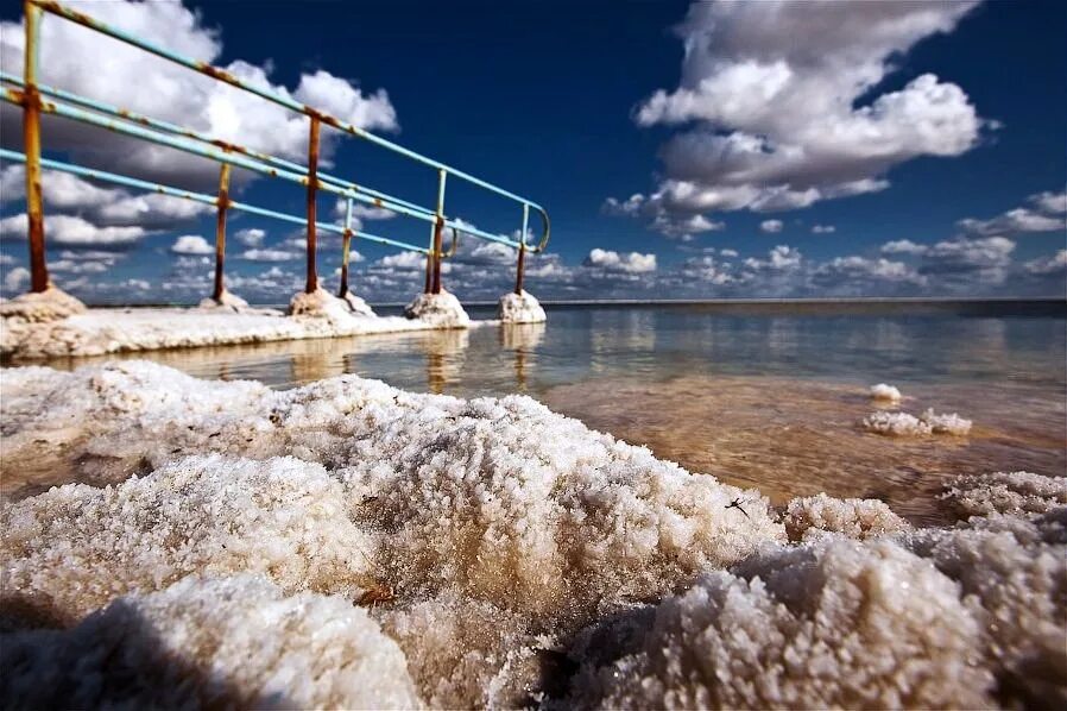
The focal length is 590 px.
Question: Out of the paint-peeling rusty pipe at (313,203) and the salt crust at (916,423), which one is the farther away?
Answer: the paint-peeling rusty pipe

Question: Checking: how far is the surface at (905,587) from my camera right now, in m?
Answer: approx. 0.505 m

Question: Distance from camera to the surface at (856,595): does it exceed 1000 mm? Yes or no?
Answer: no

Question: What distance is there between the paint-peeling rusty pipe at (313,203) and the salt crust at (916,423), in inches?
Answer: approx. 107.3 in

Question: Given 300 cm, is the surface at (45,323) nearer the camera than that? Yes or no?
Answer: yes

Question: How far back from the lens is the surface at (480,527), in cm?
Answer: approx. 69.0 cm

